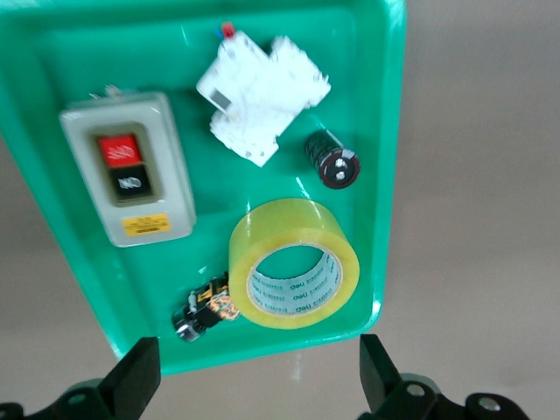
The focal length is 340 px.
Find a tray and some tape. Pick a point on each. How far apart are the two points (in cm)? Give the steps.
Tray: pixel (68, 48), depth ~ 21.5 cm
Tape: pixel (286, 304), depth ~ 31.6 cm
Gap across the image ~ 23.6 cm
Depth gap = 31.6 - 21.5 = 10.1 cm
Total distance = sqrt(gap across the image**2 + depth gap**2) = sqrt(23.6**2 + 10.1**2) = 25.7 cm
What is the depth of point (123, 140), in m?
0.201
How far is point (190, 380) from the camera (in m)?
0.394
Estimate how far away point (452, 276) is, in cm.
37.9
